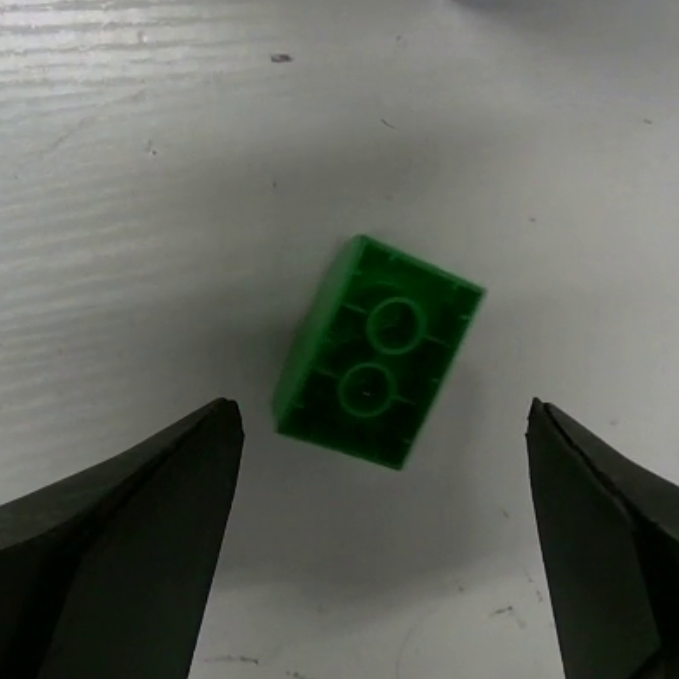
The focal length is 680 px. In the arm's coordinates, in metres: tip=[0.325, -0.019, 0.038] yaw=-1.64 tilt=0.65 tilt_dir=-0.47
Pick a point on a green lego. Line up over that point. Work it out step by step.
Green lego: pixel (382, 332)
Going straight down, the gripper lands at: (372, 401)
Gap right in the image ≈ 0.003 m
Gap up in the image ≈ 0.016 m
Image right, in the arm's axes = (cos(yaw), sin(yaw)) = (cos(-1.64), sin(-1.64)) = (-0.069, -0.998)
Image up, in the arm's axes = (-sin(yaw), cos(yaw)) = (0.998, -0.069)
Move = gap right × image right + gap up × image up = 0.003 × (-0.069, -0.998) + 0.016 × (0.998, -0.069) = (0.016, -0.004) m
Target = tip + move = (0.325, -0.019) + (0.016, -0.004) = (0.341, -0.023) m
Distance to move = √(0.016² + (-0.004)²) = 0.016 m
Already lined up (within 0.02 m)? 0.016 < 0.02, so yes
